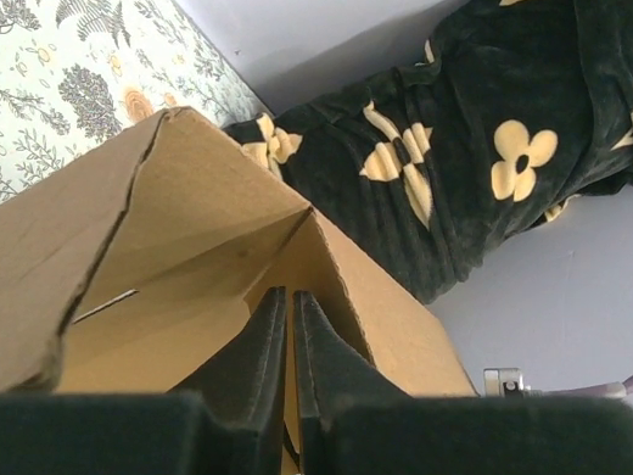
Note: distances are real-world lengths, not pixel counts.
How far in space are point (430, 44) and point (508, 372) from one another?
452 mm

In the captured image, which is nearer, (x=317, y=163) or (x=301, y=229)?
(x=301, y=229)

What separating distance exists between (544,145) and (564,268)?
0.231 metres

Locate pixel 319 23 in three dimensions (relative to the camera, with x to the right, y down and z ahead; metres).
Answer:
(0.003, -0.273, 0.666)

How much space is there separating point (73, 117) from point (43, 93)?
0.025 metres

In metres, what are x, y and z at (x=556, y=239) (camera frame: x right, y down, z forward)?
(0.366, 0.003, 0.807)

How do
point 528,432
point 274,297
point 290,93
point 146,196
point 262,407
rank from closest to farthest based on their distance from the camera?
1. point 528,432
2. point 262,407
3. point 146,196
4. point 274,297
5. point 290,93

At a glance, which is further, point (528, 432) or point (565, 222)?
point (565, 222)

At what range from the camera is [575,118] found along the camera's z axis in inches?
24.98

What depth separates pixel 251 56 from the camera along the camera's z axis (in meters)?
0.698

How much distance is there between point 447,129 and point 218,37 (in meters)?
0.308

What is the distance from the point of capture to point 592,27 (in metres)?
0.596

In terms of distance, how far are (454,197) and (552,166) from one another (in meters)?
0.138

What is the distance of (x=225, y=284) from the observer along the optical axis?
0.527 ft

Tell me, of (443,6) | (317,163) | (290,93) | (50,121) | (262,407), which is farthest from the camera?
(290,93)

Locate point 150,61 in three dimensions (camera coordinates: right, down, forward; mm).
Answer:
(-151, -159, 468)

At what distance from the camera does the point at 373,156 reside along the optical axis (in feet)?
2.041

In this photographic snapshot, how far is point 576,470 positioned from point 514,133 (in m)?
0.662

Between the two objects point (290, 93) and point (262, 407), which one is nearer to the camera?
point (262, 407)

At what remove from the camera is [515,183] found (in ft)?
2.173

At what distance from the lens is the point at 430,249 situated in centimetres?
65.1

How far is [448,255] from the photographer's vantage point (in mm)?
665

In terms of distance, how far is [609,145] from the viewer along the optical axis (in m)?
0.667
